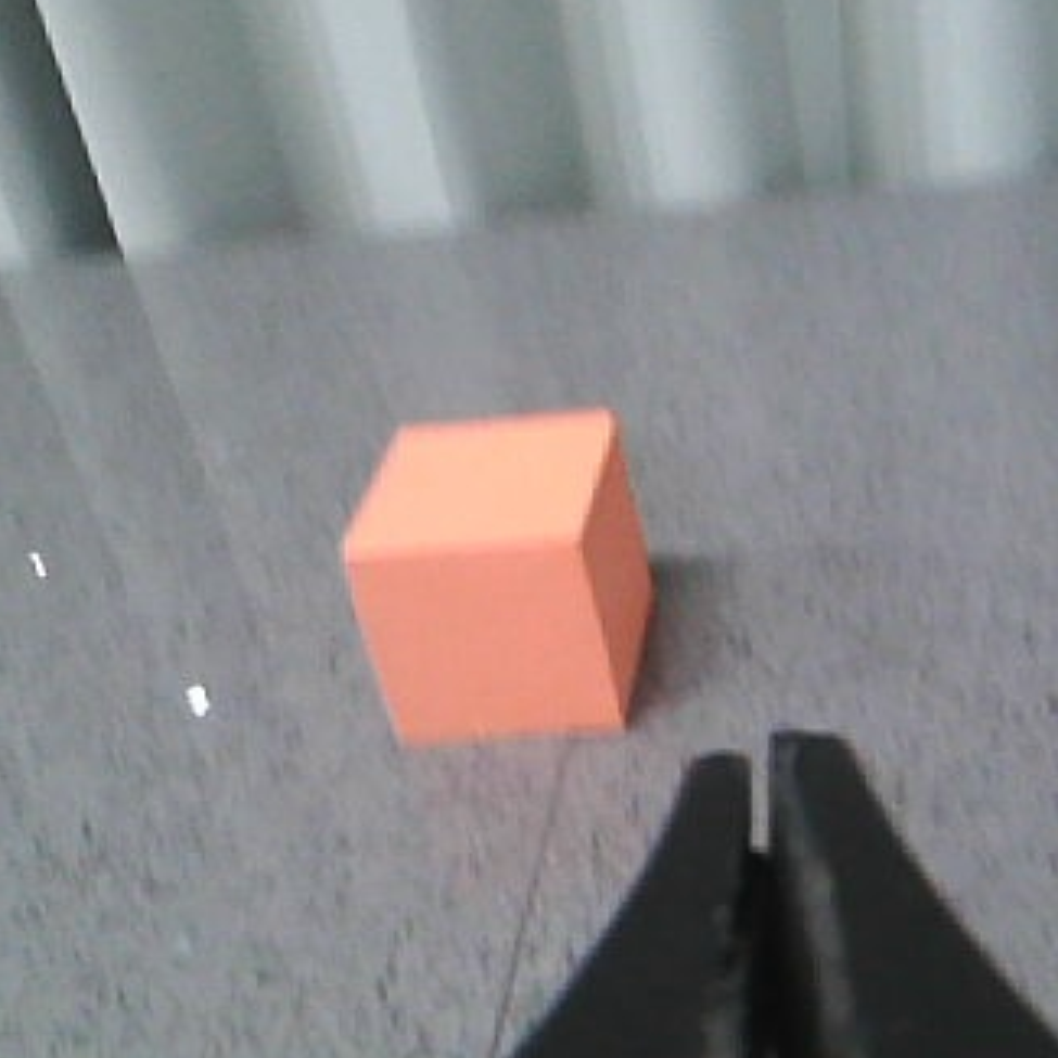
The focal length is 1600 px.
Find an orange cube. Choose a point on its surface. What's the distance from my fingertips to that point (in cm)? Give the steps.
Where the fingertips would meet: pixel (782, 864), depth ≈ 11.7 cm
Orange cube: pixel (496, 535), depth ≈ 38.6 cm
Ahead = object depth - fingertip depth = 38.6 - 11.7 = 26.9 cm
Right of the fingertips ≈ -6.2 cm
Down from the fingertips ≈ -0.5 cm
Distance = sqrt(ahead^2 + right^2 + down^2) = sqrt(26.9^2 + (-6.2)^2 + (-0.5)^2) = 27.6 cm
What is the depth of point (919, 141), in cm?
71.3
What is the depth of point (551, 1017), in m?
0.080
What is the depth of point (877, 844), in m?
0.096
